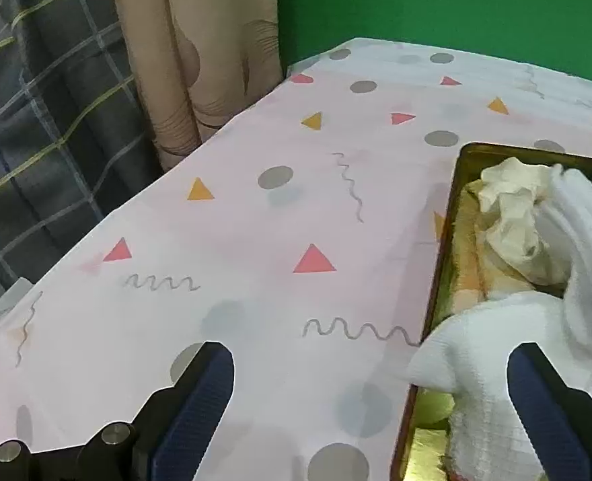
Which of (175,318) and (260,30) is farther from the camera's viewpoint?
(260,30)

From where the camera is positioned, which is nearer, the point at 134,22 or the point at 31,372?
the point at 31,372

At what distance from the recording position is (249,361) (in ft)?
0.788

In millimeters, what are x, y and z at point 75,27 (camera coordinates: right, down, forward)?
(-402, -359, 579)

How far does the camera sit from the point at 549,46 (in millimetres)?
407

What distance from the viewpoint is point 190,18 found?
0.425m

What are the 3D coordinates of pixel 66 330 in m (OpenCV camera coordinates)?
(-0.179, 0.067, 0.280)

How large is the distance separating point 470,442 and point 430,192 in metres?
0.206

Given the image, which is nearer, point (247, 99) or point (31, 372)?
point (31, 372)

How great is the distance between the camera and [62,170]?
0.604m

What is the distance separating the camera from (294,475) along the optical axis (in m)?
0.189

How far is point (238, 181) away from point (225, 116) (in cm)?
19.8

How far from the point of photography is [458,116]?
14.80 inches

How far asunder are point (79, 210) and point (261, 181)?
17.71 inches

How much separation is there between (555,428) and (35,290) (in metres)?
0.374

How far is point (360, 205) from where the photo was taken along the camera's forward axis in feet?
1.025

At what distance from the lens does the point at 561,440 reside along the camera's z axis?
0.226ft

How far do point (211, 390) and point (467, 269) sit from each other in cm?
15.9

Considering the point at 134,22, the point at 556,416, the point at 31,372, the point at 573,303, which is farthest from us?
the point at 134,22

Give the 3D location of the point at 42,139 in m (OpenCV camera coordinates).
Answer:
(-0.416, -0.156, 0.563)

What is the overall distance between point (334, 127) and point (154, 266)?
215 mm

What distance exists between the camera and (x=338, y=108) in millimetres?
425

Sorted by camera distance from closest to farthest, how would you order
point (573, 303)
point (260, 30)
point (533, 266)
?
1. point (573, 303)
2. point (533, 266)
3. point (260, 30)
